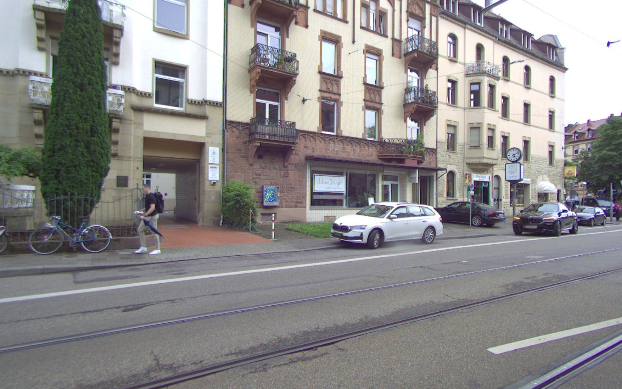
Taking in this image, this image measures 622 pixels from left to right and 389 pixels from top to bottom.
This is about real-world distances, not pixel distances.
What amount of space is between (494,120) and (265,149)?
20588mm

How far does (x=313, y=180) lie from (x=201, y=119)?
7078 millimetres

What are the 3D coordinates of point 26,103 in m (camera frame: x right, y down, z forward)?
(-10.65, -3.27, 13.02)

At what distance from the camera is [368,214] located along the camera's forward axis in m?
11.9

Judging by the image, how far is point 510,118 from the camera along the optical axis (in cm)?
3223

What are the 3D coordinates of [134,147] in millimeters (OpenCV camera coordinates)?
(-7617, -1960, 15062)

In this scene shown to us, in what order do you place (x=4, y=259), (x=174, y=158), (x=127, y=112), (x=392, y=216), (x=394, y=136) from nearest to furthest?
(x=4, y=259) < (x=392, y=216) < (x=127, y=112) < (x=174, y=158) < (x=394, y=136)

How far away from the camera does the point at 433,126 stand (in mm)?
26357

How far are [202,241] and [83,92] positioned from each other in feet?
17.4

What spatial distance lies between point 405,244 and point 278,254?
4600 millimetres

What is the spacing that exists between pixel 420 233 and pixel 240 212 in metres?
7.40

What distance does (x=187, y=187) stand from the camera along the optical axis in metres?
21.4

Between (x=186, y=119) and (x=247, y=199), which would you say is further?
(x=186, y=119)

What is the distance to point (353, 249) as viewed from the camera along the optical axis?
36.3ft

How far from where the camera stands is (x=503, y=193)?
31.5 meters

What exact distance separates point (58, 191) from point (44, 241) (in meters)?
1.35

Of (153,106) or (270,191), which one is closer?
(153,106)

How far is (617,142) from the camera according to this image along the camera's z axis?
47.0 meters

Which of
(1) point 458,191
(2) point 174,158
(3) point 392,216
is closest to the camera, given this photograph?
(3) point 392,216

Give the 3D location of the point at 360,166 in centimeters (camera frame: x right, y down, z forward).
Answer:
(318, -172, 2233)

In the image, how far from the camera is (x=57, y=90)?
9.45 meters

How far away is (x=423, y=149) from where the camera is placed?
25705mm

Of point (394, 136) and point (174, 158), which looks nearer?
point (174, 158)
